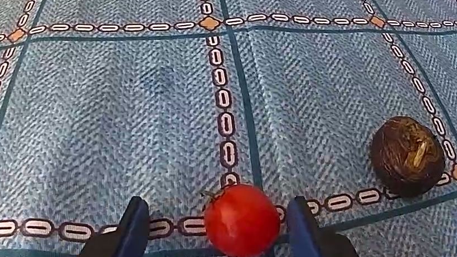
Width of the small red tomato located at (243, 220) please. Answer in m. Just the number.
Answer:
0.027
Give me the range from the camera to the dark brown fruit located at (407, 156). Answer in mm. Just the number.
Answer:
132
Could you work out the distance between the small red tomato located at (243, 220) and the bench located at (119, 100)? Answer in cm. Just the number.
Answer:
9.0
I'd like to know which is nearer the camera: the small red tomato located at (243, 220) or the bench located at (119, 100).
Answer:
small red tomato
